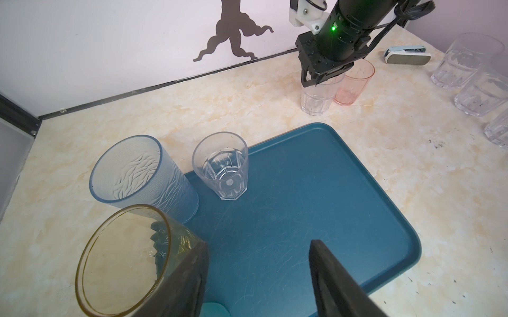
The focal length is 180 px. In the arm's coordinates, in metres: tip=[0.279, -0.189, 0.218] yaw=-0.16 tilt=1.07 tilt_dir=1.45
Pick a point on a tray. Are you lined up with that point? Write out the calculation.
Tray: pixel (313, 195)
Where the gripper would land if it went straight down: (264, 271)
Error right in the picture ≈ 0.089 m
Error up in the picture ≈ 0.105 m
Picture right, in the arm's axes = (cos(yaw), sin(yaw)) = (cos(-0.16), sin(-0.16)) = (0.987, -0.159)
Picture up, in the arm's axes = (-sin(yaw), cos(yaw)) = (0.159, 0.987)
Move = error right × picture right + error up × picture up = 0.089 × (0.987, -0.159) + 0.105 × (0.159, 0.987) = (0.105, 0.089) m
Target = tip + move = (0.279, -0.189) + (0.105, 0.089) = (0.384, -0.100) m
Length of the move = √(0.105² + 0.089²) = 0.138 m
Lined up (within 0.02 m)? 0.138 ≥ 0.02, so no
